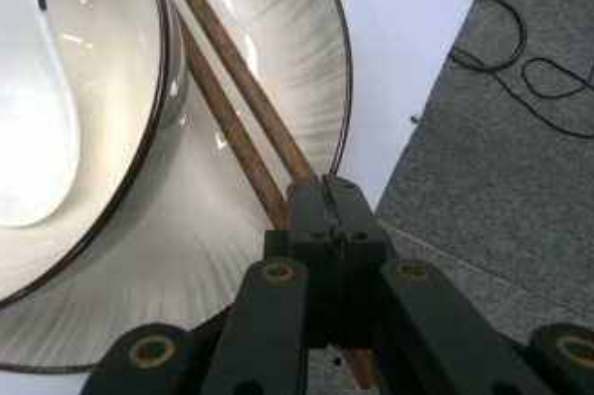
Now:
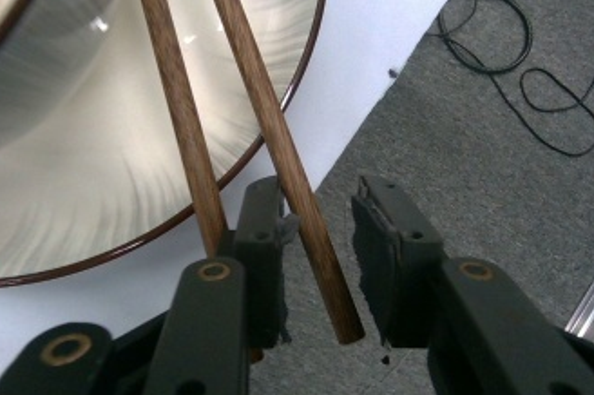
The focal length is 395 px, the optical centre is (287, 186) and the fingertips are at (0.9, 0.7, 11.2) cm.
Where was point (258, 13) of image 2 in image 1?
[287, 91]
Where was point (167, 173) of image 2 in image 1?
[236, 242]
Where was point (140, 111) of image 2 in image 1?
[203, 190]
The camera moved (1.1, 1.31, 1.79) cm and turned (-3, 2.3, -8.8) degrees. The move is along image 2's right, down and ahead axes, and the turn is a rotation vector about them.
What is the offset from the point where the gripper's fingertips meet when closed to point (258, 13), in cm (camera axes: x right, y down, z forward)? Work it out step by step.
Same point in image 1: (287, 91)
Lens distortion: small
Without the rotation = (287, 91) rotated by (3, -2.3, 8.8) degrees = (287, 69)
Shift in y = 69 - 13 = 56 px
Pixels from centre = 69 - 186 = -117 px
Depth = (focal length * move down - pixels from centre * move ahead) / shift = (395 * 1.31 - (-117) * 1.79) / 56 = (517.45 - (-209.43)) / 56 = 726.88 / 56 = 13.0 cm
Right of the camera = (x - centre x) * depth / focal length = (258 - 287) * 13.0 / 395 = -1.0 cm
Down from the camera = (y - centre y) * depth / focal length = (13 - 186) * 13.0 / 395 = -5.7 cm
Offset = (right, down, depth) - fingertips = (-1.0, -5.7, 13.0) - (0.9, 0.7, 11.2) = (-1.9, -6.4, 1.8) cm
Is that point where the fingertips would close? no
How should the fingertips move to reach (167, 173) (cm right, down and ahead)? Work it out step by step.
Same point in image 1: (236, 242)
Lens distortion: small
Without the rotation = (236, 242) rotated by (3, -2.3, 8.8) degrees = (214, 212)
Shift in x = 214 - 167 = 47 px
Pixels from centre = 214 - 287 = -73 px
Depth = (focal length * move right - pixels from centre * move ahead) / shift = (395 * 1.1 - (-73) * 1.79) / 47 = (434.5 - (-130.67)) / 47 = 565.17 / 47 = 12.0 cm
Right of the camera = (x - centre x) * depth / focal length = (167 - 287) * 12.0 / 395 = -3.6 cm
Down from the camera = (y - centre y) * depth / focal length = (173 - 186) * 12.0 / 395 = -0.4 cm
Offset = (right, down, depth) - fingertips = (-3.6, -0.4, 12.0) - (0.9, 0.7, 11.2) = (-4.5, -1.1, 0.8) cm
Is that point where the fingertips would close? maybe
